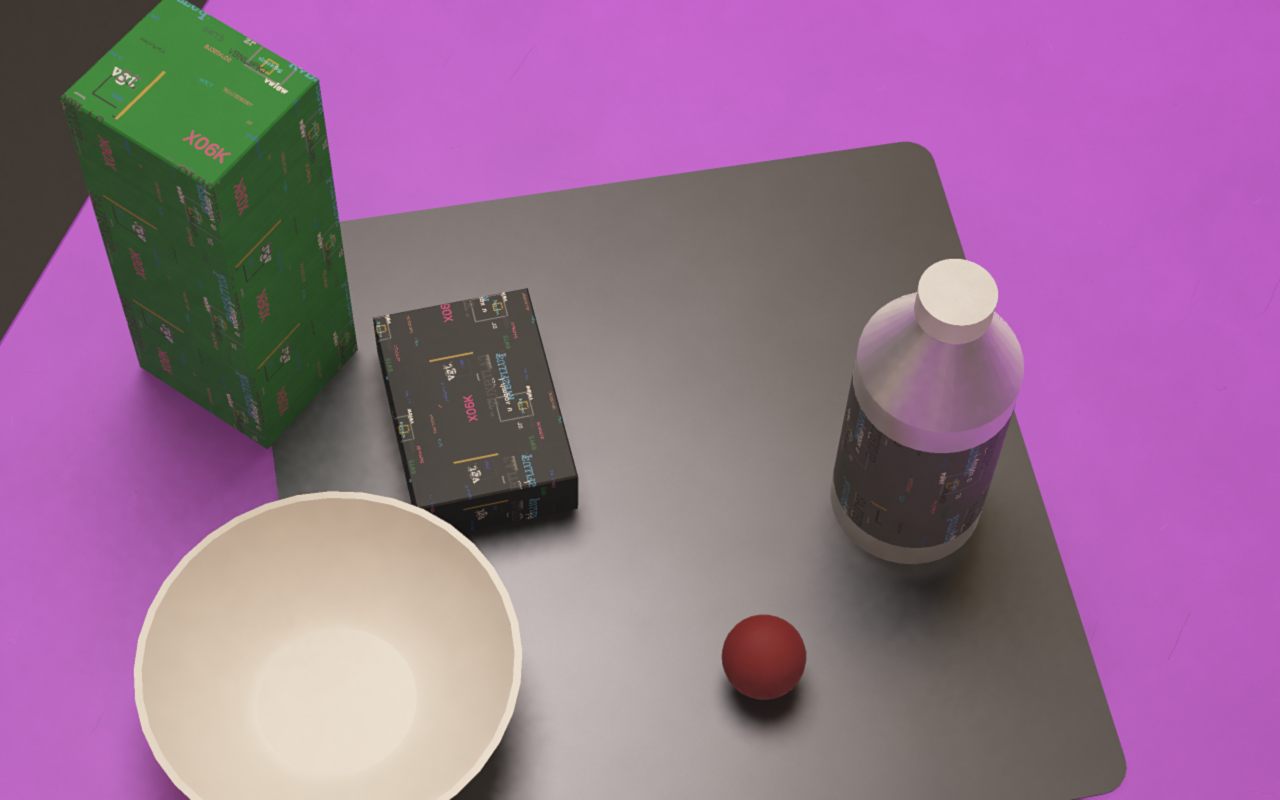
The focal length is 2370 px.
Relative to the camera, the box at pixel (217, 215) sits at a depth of 88 cm.
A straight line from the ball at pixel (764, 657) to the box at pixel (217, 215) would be 28 cm long.
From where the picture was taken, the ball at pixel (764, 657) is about 95 cm away.
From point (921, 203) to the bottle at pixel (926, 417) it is 22 cm.
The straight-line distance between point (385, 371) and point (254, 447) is 7 cm.
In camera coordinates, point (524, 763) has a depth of 96 cm.
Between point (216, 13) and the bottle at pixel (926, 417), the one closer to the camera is the bottle at pixel (926, 417).
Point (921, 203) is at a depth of 111 cm.
